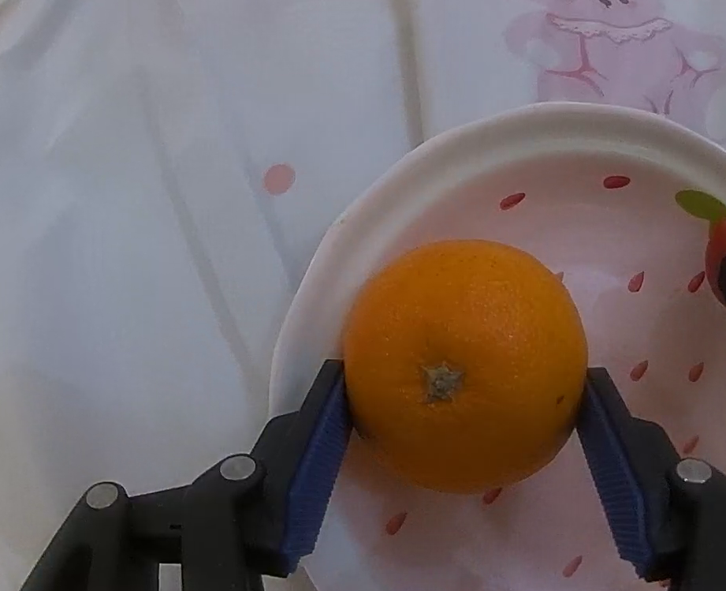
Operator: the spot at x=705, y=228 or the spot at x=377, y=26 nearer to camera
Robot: spot at x=705, y=228
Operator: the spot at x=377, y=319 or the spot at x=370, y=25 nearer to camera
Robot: spot at x=377, y=319
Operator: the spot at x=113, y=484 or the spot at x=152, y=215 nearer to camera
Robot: spot at x=113, y=484
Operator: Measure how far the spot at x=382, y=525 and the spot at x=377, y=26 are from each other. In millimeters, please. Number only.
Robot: 171
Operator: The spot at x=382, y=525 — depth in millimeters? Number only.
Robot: 134
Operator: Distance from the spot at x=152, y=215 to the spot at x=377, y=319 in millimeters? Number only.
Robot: 94
